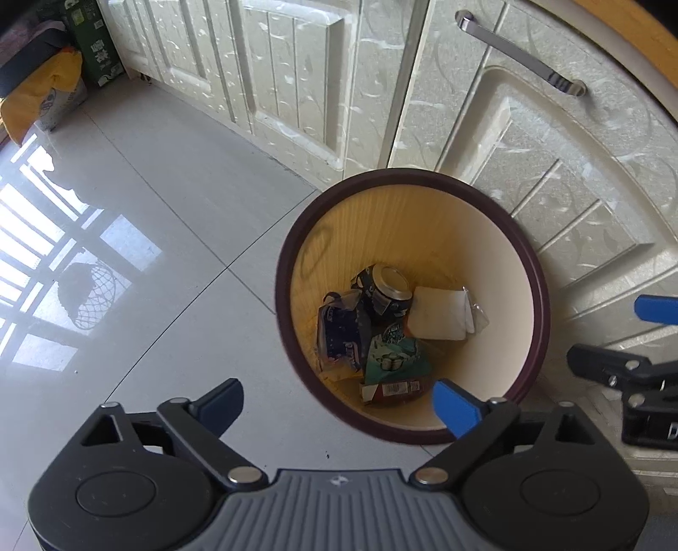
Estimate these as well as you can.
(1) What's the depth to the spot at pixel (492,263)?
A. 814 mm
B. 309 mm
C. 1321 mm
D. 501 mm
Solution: B
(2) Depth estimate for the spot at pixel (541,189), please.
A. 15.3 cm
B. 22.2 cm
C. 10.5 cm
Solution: B
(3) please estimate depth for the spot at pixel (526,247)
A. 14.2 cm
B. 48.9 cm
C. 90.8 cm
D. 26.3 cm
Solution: D
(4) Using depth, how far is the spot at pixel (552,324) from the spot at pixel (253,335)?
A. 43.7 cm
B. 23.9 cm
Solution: A
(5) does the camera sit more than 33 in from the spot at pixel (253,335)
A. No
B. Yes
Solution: A
